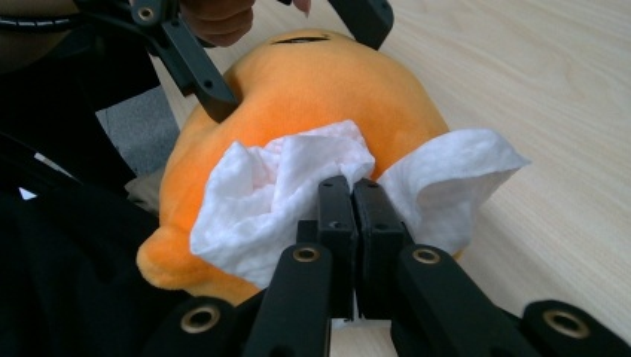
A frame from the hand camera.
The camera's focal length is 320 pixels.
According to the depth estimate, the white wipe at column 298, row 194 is 9.8 centimeters from the camera.
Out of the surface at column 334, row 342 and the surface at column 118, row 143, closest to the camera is the surface at column 334, row 342.
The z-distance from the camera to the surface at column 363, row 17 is 15.4 centimeters.
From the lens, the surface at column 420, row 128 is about 14.7 centimeters away.
